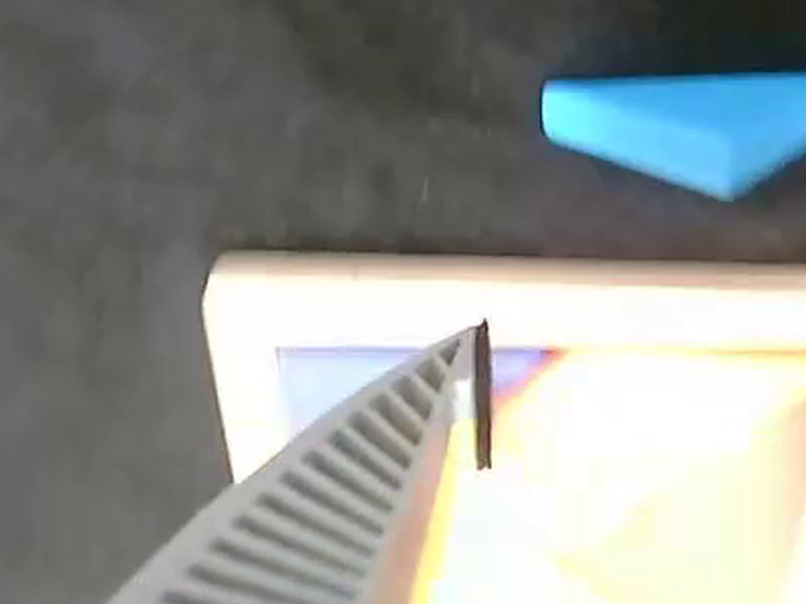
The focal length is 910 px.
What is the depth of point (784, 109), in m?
0.134
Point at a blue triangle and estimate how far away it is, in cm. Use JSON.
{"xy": [700, 127], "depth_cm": 13.0}
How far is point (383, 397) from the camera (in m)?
0.110
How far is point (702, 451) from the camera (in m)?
0.170
